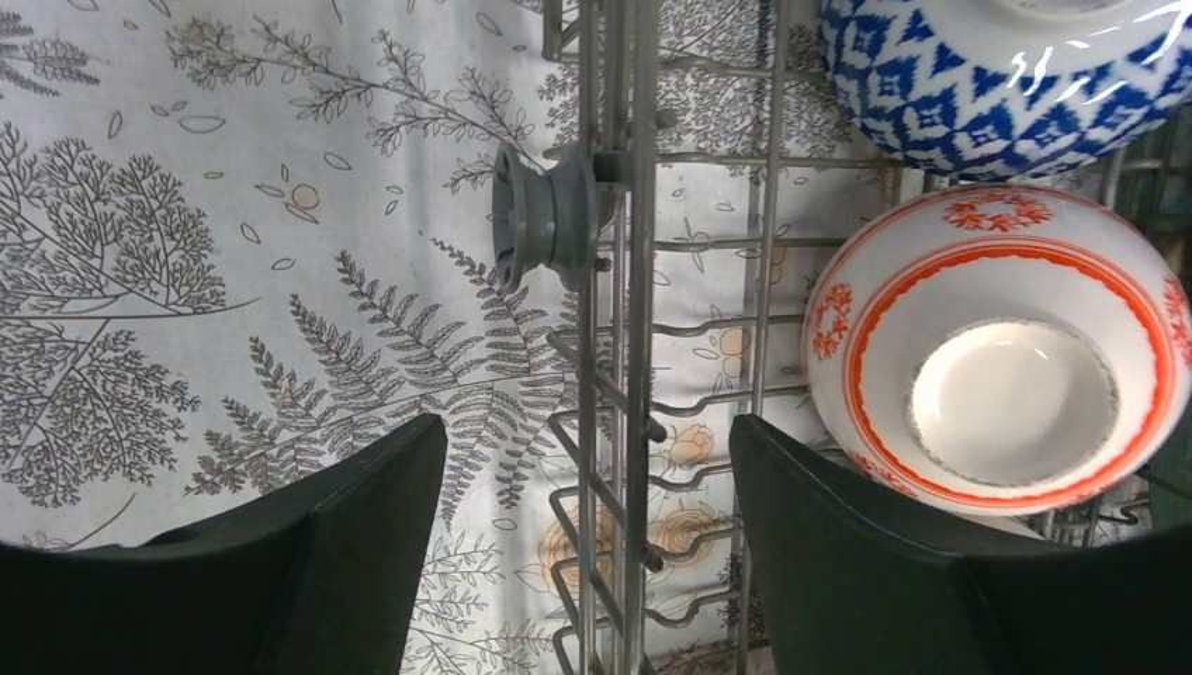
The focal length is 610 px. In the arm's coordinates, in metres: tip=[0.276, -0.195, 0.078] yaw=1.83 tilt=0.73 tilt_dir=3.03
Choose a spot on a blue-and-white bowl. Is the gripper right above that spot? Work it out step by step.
Blue-and-white bowl: at (995, 90)
Where the gripper would land: (590, 420)
Error right in the picture ≈ 0.111 m
Error up in the picture ≈ 0.083 m
Picture right, in the arm's axes = (cos(yaw), sin(yaw)) = (cos(1.83), sin(1.83)) = (-0.256, 0.967)
Picture up, in the arm's axes = (-sin(yaw), cos(yaw)) = (-0.967, -0.256)
Move = error right × picture right + error up × picture up = 0.111 × (-0.256, 0.967) + 0.083 × (-0.967, -0.256) = (-0.109, 0.086) m
New position = tip + move = (0.276, -0.195) + (-0.109, 0.086) = (0.167, -0.109) m
Distance to move = √((-0.109)² + 0.086²) = 0.139 m
Lined up (within 0.02 m)? 0.139 ≥ 0.02, so no
